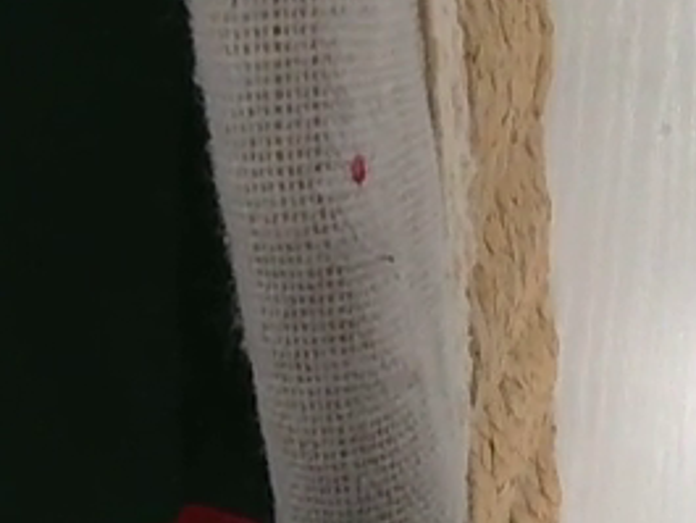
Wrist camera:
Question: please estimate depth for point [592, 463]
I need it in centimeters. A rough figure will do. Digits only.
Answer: 26

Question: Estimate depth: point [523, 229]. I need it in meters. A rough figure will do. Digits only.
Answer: 0.23

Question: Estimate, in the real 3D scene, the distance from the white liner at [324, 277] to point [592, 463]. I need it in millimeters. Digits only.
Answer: 196

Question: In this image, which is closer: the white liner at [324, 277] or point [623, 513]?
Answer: white liner at [324, 277]

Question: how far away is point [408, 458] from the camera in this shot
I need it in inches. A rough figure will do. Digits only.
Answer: 3

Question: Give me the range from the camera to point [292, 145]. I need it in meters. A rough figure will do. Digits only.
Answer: 0.08

